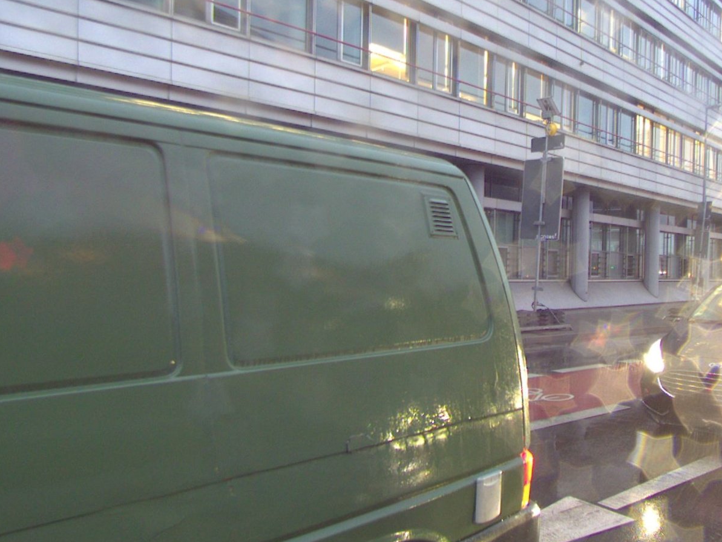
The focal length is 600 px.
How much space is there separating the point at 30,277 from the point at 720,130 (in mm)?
32208

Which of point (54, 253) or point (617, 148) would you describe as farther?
point (617, 148)

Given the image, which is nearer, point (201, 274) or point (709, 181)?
point (201, 274)

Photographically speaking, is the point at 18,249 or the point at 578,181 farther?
the point at 578,181

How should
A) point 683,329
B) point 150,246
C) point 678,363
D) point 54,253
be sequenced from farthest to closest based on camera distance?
point 683,329 → point 678,363 → point 150,246 → point 54,253

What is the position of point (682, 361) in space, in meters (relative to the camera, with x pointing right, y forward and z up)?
(2.77, 4.98, -0.75)

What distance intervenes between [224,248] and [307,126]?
0.54 m

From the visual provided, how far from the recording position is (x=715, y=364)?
4.83 m

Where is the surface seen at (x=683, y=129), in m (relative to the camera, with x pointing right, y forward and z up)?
(13.73, 24.62, 5.81)

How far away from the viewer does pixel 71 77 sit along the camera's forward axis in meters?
1.40

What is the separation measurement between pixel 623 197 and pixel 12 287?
25.7 m

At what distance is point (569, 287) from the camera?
20.6m

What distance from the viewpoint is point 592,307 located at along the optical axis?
20.7 meters

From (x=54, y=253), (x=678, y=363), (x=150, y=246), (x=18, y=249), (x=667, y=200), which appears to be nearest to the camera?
(x=54, y=253)

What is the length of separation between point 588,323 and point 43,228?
1707cm

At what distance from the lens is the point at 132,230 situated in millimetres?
1261

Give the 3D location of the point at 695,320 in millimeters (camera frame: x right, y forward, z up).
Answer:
(3344, 5764, -471)

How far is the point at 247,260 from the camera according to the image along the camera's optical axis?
141 centimetres

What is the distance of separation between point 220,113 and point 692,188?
92.6 ft

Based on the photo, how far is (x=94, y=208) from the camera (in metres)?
1.34

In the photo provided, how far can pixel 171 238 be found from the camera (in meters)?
1.29

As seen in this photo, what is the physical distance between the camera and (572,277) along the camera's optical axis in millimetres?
21220

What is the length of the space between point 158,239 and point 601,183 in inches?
841
